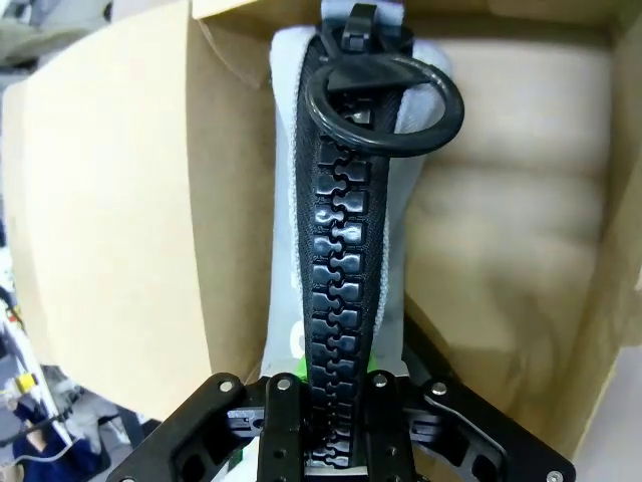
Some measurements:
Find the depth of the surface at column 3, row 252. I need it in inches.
44.8 in.
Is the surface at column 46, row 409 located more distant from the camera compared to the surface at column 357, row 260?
Yep.
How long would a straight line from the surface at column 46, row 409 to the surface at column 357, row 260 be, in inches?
81.9 in.
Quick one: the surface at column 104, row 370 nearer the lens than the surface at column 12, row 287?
Yep.
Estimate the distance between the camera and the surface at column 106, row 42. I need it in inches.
6.0 in.
